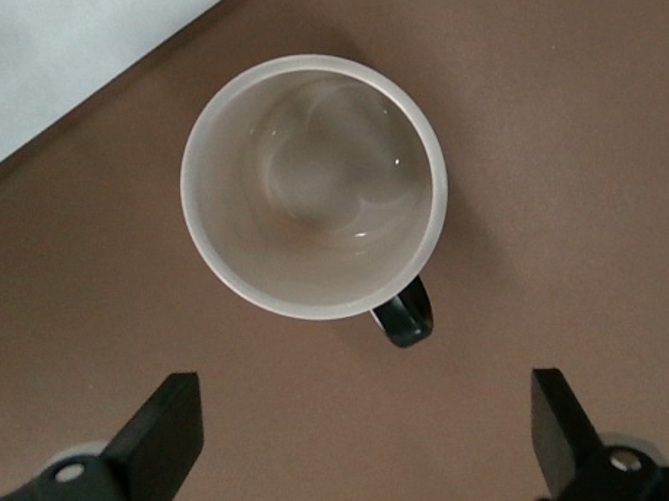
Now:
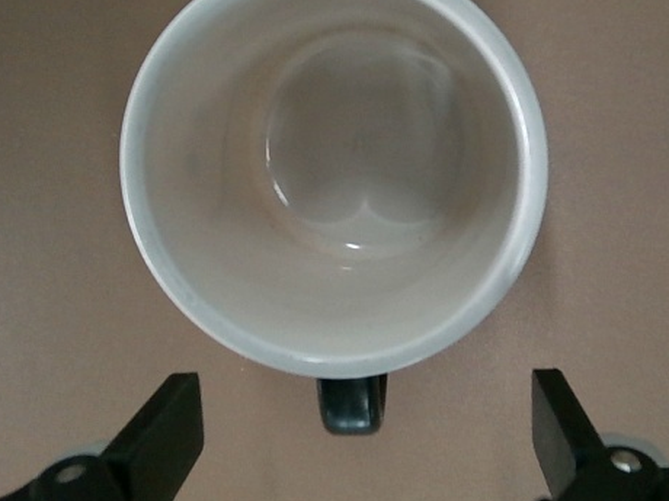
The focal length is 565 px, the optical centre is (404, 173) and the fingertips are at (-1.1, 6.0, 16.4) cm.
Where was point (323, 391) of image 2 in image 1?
[380, 320]
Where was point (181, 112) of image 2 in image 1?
[214, 201]
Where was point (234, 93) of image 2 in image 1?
[240, 173]
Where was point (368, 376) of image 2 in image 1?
[396, 295]
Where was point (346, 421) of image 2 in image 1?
[408, 334]
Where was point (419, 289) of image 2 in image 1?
[409, 234]
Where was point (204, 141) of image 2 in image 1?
[237, 212]
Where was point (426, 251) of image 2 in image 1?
[415, 211]
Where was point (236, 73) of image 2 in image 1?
[234, 160]
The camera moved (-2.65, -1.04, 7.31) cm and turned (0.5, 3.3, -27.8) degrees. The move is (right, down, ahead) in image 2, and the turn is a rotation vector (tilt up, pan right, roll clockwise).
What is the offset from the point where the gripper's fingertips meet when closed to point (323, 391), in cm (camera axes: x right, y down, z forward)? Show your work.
Match in image 1: (380, 320)
Lens distortion: small
With the camera's turn undone = (380, 320) rotated by (-0.5, -3.3, 27.8) degrees = (281, 290)
Parallax in y = 290 - 391 = -101 px
Pixels from centre = 290 - 173 = 117 px
Depth = (focal length · move down - pixels from centre · move ahead) / parallax = (565 · (-1.04) - 117 · 7.31) / (-101) = (-587.6 - 855.27) / (-101) = -1442.87 / (-101) = 14.3 cm
Right of the camera = (x - centre x) · depth / focal length = (323 - 404) · 14.3 / 565 = -2.1 cm
Down from the camera = (y - centre y) · depth / focal length = (391 - 173) · 14.3 / 565 = 5.5 cm
Offset = (right, down, depth) - fingertips = (-2.1, 5.5, 14.3) - (-1.1, 6.0, 16.4) = (-1.0, -0.5, -2.1) cm
Is that point where the fingertips would close? yes
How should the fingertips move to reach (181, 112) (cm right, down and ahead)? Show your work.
Match in image 1: (214, 201)
Lens distortion: small
With the camera's turn undone = (214, 201) rotated by (-0.5, -3.3, 27.8) degrees = (186, 105)
Parallax in y = 105 - 112 = -7 px, too small to triangulate
Estimated depth ≈ 14.7 cm
Right of the camera = (x - centre x) · depth / focal length = (181 - 404) · 14.7 / 565 = -5.8 cm
Down from the camera = (y - centre y) · depth / focal length = (112 - 173) · 14.7 / 565 = -1.6 cm
Offset = (right, down, depth) - fingertips = (-5.8, -1.6, 14.7) - (-1.1, 6.0, 16.4) = (-4.7, -7.6, -1.7) cm
Is that point where the fingertips would close? no
